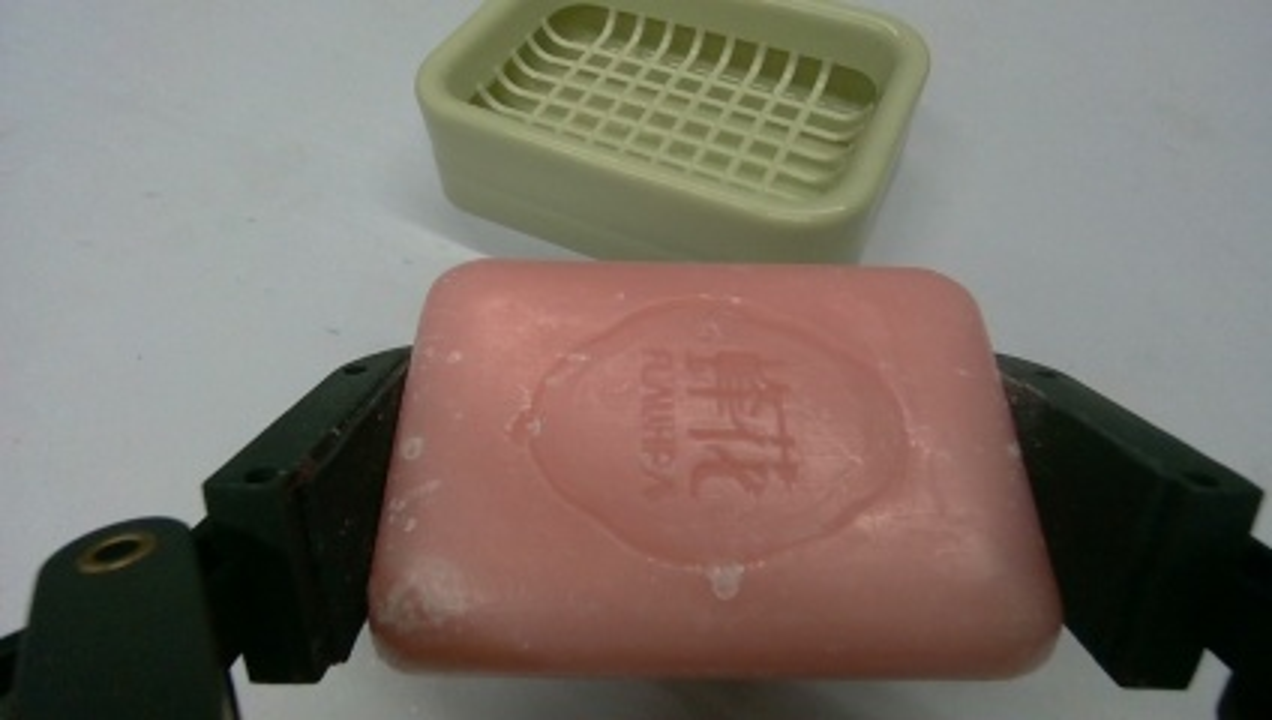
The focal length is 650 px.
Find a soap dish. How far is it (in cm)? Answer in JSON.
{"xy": [676, 121], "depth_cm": 17.9}
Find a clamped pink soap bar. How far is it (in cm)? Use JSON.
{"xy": [706, 463], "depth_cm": 7.3}
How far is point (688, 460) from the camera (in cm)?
7.3
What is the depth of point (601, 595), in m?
0.07
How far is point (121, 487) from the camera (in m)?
0.15
